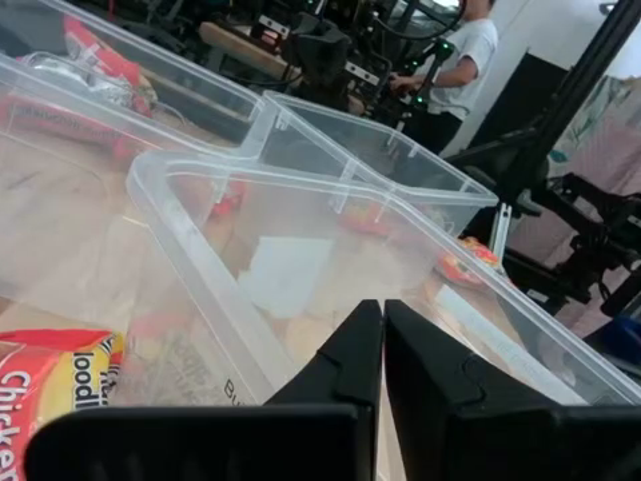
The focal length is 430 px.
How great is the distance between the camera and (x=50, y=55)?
0.375 m

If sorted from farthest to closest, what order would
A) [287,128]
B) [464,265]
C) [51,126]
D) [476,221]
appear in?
[476,221] → [287,128] → [464,265] → [51,126]

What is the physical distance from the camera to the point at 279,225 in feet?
0.880

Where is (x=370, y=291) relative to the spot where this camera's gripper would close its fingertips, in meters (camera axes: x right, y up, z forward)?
(0.025, -0.021, 0.238)

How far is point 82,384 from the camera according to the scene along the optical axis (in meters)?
0.194

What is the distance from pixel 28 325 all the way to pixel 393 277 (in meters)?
0.253

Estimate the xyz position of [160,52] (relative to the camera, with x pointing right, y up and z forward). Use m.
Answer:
(-0.138, 0.163, 0.381)

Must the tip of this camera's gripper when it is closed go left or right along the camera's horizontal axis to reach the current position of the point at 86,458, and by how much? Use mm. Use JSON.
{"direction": "left", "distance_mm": 35}

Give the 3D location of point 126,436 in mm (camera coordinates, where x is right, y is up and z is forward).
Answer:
(-16, -16, 36)

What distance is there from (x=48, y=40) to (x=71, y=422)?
1.424 ft

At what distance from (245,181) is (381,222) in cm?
13.3

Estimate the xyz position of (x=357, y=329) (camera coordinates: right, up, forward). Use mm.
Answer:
(7, -18, 85)

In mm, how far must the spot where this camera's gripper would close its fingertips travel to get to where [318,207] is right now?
183

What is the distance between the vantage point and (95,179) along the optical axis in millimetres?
247

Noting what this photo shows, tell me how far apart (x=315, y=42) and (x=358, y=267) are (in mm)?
363

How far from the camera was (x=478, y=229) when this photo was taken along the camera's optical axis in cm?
78.6

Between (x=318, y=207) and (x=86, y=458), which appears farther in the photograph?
(x=318, y=207)

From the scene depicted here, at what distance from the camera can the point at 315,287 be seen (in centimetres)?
32.6

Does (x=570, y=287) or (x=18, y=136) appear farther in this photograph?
(x=570, y=287)

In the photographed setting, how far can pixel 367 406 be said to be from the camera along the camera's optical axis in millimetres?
57

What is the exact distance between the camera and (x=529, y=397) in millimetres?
59

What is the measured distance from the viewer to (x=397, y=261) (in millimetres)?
332

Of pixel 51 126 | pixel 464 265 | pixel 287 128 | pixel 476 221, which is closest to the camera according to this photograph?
pixel 51 126

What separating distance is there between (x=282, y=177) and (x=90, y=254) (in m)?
0.136

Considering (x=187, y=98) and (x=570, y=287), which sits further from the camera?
(x=570, y=287)

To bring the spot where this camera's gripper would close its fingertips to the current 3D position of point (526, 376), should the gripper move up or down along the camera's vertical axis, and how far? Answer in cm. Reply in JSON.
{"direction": "down", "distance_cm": 6.5}

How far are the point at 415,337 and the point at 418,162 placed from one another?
53.1cm
